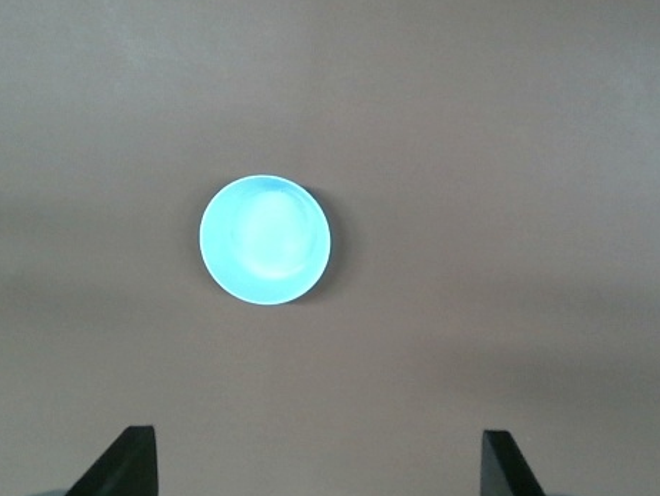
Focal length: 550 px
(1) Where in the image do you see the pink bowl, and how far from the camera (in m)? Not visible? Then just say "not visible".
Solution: not visible
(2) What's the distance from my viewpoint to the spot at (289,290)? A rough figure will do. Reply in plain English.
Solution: The camera depth at the spot at (289,290) is 0.52 m.
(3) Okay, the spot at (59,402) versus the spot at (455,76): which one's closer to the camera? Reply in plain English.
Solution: Comparing how far the spot at (59,402) and the spot at (455,76) are from the camera, the nearer is the spot at (455,76).
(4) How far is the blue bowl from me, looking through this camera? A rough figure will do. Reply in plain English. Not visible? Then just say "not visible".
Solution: The blue bowl has a depth from the camera of 0.54 m.
